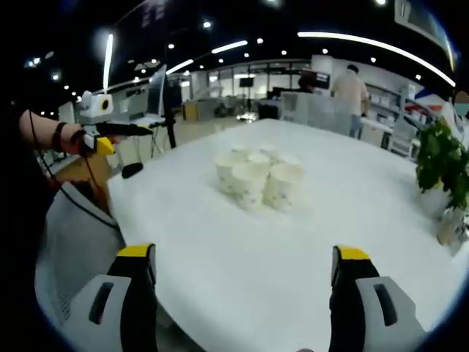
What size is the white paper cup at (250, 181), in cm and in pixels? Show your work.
Actual span ≈ 9.9 cm
Opposite edges: (250, 163), (250, 210)
Span in the image = 210 − 163 = 47 px
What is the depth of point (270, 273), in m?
0.201
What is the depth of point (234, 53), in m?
4.414
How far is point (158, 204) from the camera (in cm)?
34.1
